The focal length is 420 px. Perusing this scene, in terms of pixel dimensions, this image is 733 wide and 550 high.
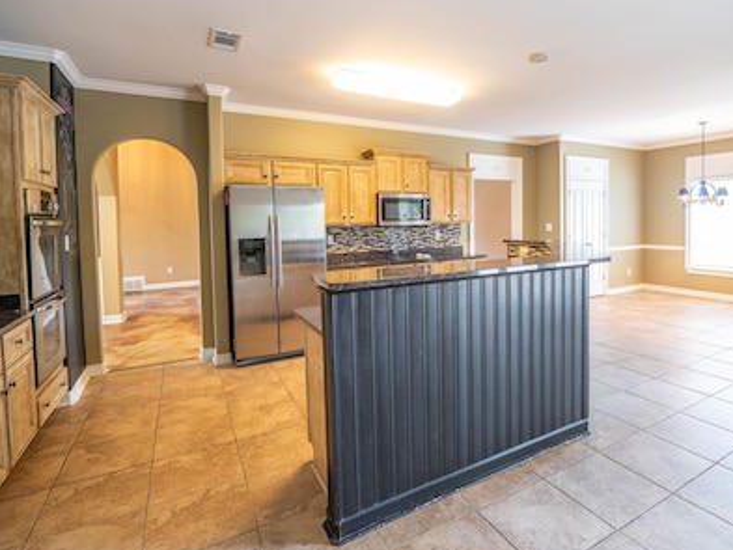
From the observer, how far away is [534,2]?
2.25 meters

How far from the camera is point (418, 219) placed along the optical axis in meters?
5.40

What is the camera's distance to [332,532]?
2120 mm

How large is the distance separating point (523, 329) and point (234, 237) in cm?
302

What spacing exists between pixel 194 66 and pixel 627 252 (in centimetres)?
714

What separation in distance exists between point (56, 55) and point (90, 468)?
2.95 m

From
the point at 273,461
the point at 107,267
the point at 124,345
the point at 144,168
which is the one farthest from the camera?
the point at 144,168

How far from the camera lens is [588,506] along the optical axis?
2.06 metres

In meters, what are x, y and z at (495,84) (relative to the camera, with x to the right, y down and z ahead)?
(1.26, -1.85, 3.77)

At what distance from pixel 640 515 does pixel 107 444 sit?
320 centimetres

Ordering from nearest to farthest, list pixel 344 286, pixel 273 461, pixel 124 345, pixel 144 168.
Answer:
1. pixel 344 286
2. pixel 273 461
3. pixel 124 345
4. pixel 144 168

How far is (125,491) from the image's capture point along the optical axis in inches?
107

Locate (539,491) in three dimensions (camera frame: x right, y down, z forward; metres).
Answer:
(0.94, 1.12, 2.22)

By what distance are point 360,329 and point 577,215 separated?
5.74 metres

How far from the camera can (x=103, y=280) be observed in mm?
6645

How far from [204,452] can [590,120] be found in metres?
5.48

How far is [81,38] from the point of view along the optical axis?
3266 mm

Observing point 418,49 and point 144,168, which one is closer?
point 418,49

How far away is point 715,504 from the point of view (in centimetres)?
193

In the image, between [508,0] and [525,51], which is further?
[525,51]

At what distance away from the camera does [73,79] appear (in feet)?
13.4

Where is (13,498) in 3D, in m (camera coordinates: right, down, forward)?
(-1.75, 1.12, 2.75)

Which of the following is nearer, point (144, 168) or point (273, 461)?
point (273, 461)
